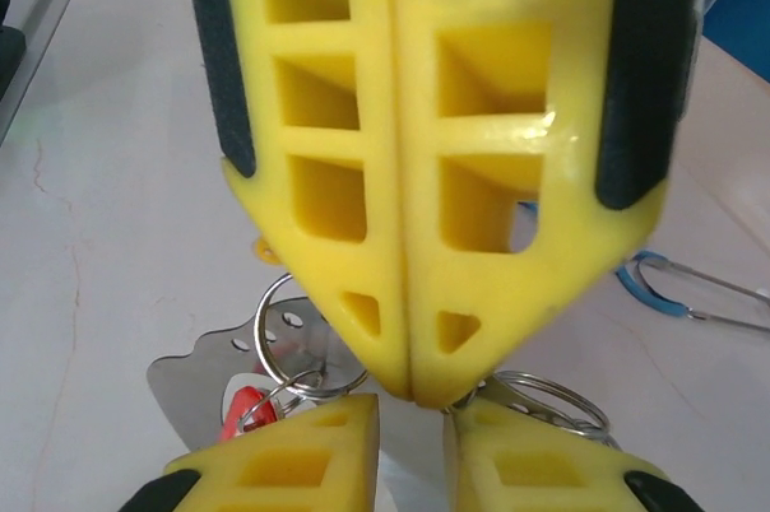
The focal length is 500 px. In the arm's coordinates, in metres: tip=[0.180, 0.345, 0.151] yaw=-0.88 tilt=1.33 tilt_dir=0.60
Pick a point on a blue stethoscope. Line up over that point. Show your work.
Blue stethoscope: pixel (659, 302)
Where the gripper would land: below the image
Error right in the image: about 0.265 m
Error up in the image: about 0.221 m
Image right, in the arm's axes = (cos(yaw), sin(yaw)) = (cos(-0.88), sin(-0.88)) = (0.637, -0.771)
Image up, in the arm's axes = (-sin(yaw), cos(yaw)) = (0.771, 0.637)
Move = error right * image right + error up * image up = 0.265 * (0.637, -0.771) + 0.221 * (0.771, 0.637) = (0.339, -0.064) m
New position = tip + move = (0.180, 0.345) + (0.339, -0.064) = (0.519, 0.281) m
Distance to move = sqrt(0.339^2 + (-0.064)^2) = 0.345 m
Lined up before moving (within 0.02 m)? 0.345 >= 0.02, so no
